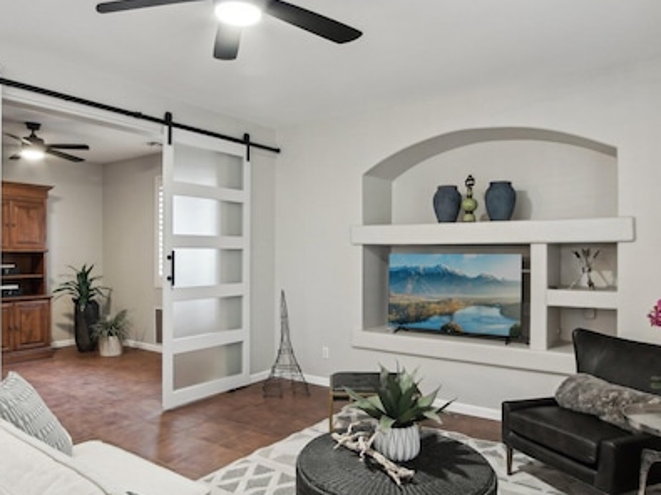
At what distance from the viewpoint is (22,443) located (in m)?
1.13

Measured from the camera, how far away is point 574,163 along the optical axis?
4453 mm

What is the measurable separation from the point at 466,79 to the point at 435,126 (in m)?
0.54

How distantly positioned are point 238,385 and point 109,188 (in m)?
4.23

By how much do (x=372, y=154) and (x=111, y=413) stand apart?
323 cm

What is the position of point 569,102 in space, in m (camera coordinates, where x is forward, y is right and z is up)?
(4.07, 1.77, 1.08)

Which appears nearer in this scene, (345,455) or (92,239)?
(345,455)

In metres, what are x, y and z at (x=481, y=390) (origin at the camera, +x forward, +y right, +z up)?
(4.45, 1.24, -1.18)

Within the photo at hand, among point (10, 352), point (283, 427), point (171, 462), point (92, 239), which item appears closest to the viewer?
point (171, 462)

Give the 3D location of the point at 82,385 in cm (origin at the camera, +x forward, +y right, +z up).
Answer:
(522, -251, -140)

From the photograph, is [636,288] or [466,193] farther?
[466,193]

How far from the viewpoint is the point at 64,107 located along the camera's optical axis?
3721 millimetres

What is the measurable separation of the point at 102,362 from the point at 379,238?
3876mm

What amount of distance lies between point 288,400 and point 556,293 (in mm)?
2419

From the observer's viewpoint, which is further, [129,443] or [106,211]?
[106,211]

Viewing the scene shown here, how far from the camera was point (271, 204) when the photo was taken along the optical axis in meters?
5.64

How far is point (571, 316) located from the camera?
176 inches

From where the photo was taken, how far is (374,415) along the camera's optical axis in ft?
7.68

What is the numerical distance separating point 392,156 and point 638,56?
78.3 inches

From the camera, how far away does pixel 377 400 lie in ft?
7.79

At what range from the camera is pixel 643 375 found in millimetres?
3075

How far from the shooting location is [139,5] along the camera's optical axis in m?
2.36

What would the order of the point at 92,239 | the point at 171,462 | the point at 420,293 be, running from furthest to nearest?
the point at 92,239 → the point at 420,293 → the point at 171,462
